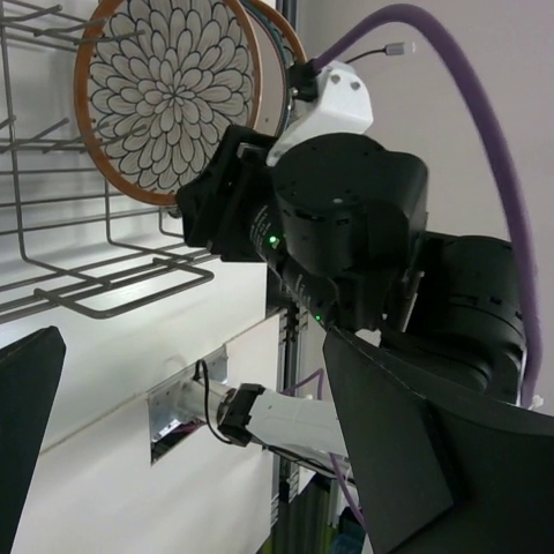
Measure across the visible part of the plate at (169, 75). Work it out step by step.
Real size ≈ 18.9 cm
Opposite edges: (75, 102), (260, 102)
Size in pixels = 260 − 75 = 185 px
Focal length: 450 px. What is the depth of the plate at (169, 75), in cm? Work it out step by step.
Distance from the camera = focal length × real size ÷ size in pixels = 450 × 18.9 ÷ 185 = 46.0 cm
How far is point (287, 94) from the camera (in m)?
0.438
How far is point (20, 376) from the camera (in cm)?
11.5
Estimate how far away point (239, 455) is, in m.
0.941
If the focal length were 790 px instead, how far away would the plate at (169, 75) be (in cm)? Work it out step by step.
Distance from the camera = focal length × real size ÷ size in pixels = 790 × 18.9 ÷ 185 = 80.7 cm
